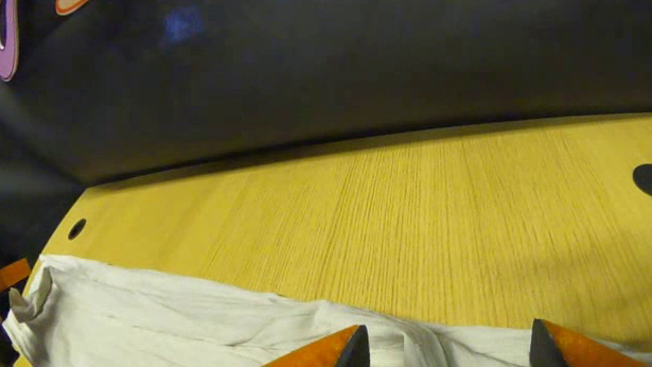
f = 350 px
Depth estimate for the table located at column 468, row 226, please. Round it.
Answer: 26 cm
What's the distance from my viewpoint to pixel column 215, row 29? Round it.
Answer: 34 cm
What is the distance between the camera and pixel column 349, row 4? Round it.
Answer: 30 cm
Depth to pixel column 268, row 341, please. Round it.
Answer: 22 cm
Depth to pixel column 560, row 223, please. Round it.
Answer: 22 cm
